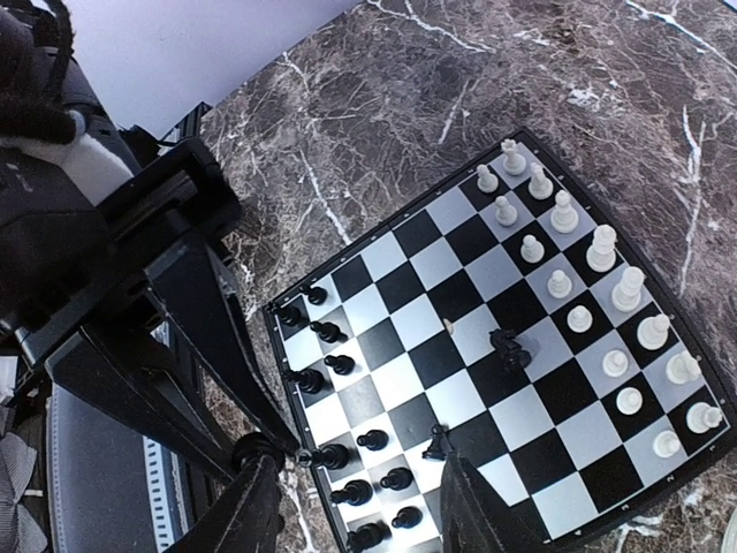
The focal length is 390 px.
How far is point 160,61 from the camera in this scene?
1.842 ft

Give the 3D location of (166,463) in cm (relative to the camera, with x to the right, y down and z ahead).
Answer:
(-21.6, 21.0, 37.5)

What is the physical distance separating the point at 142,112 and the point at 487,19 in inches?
24.54

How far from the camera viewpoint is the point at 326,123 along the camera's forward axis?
1.438ft

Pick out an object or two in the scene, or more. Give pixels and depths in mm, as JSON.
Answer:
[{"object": "black knight", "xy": [507, 346], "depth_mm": 229}]

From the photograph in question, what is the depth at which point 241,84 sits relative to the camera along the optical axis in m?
0.66

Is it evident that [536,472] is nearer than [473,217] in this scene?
Yes

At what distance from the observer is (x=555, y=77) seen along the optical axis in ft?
1.01

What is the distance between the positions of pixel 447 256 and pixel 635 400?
0.16 m

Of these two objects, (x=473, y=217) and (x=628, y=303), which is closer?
(x=628, y=303)

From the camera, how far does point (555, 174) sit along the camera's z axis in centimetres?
26.1

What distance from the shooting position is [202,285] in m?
0.11

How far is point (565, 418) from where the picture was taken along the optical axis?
0.20 metres

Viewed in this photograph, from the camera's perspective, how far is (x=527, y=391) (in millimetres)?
223

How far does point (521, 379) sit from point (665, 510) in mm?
135

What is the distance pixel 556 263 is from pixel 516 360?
0.07 meters

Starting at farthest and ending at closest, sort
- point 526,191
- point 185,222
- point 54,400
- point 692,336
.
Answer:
point 54,400 > point 526,191 > point 692,336 > point 185,222

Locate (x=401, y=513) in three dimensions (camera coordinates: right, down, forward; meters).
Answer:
(0.028, 0.153, 0.225)
